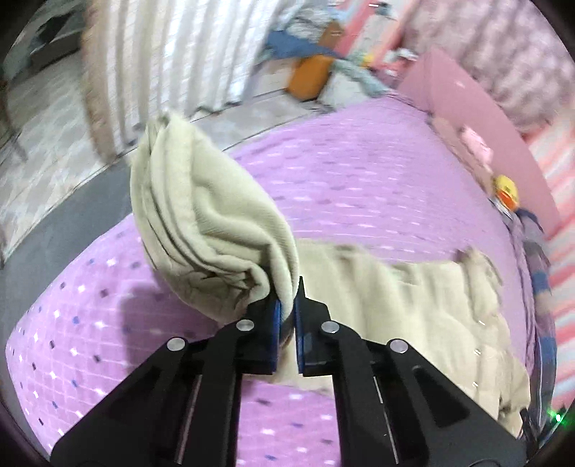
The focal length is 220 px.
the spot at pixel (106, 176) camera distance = 65.2 centimetres
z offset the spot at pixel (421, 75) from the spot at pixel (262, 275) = 94.0 centimetres
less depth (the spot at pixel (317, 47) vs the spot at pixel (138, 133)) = the spot at pixel (138, 133)
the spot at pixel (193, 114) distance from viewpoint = 89.9 centimetres
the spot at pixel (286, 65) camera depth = 112.4 centimetres
